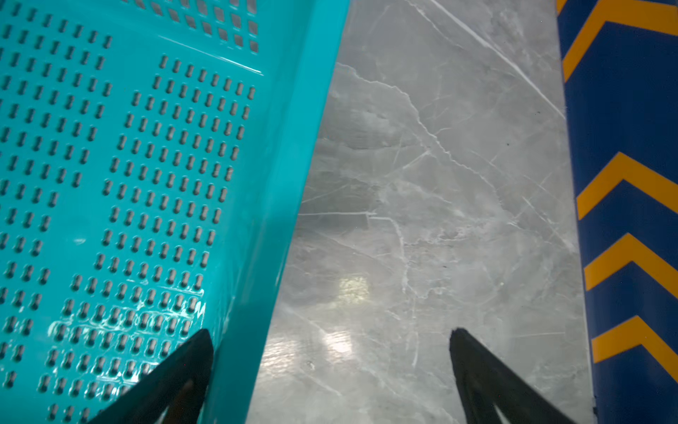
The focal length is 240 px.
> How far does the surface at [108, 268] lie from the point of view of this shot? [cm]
~15.8 cm
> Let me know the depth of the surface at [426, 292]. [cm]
~20.8 cm
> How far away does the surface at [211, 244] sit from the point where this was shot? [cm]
~16.9 cm
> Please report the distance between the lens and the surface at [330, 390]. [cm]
~18.9 cm
